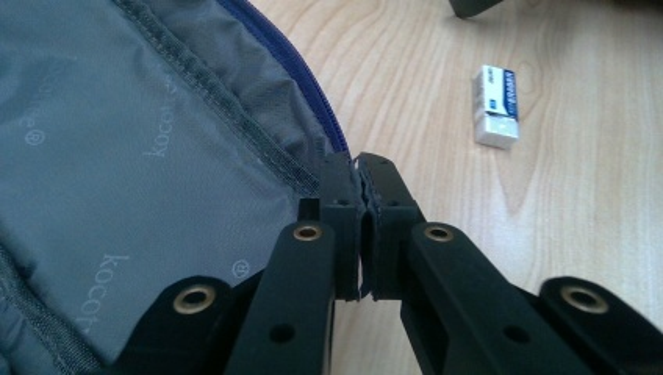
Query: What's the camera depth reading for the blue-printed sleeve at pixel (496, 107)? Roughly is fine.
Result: About 17 cm.
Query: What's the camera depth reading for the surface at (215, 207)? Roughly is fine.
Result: About 13 cm.
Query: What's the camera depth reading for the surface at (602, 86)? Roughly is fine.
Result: About 20 cm.
